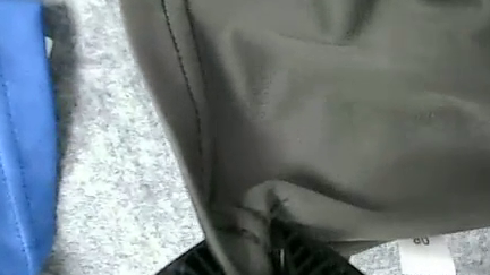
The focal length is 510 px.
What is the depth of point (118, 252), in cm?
20.2
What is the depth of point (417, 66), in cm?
15.4
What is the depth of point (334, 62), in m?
0.151
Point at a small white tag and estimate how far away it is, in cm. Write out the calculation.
Location: (427, 257)
Opposite edges: (399, 256), (450, 256)
Size in pixels = 450 - 399 = 51 px
Real size ≈ 2.1 cm
Depth = focal length · real size / size in pixels = 510 · 2.1 / 51 = 21.0 cm
